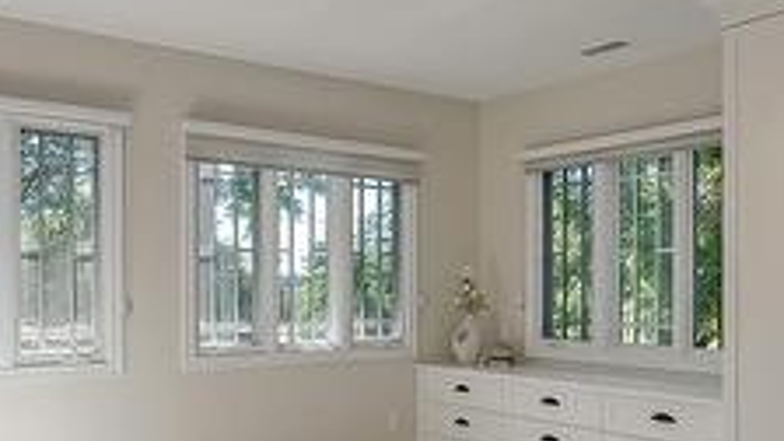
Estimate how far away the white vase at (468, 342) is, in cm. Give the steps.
Endpoints: (466, 314), (466, 365)
Real span: about 32.7 cm
Span in pixels = 365 - 314 = 51 px
Focal length: about 810 px
Distance = focal length * real span / span in pixels = 810 * 32.7 / 51 = 519.4 cm
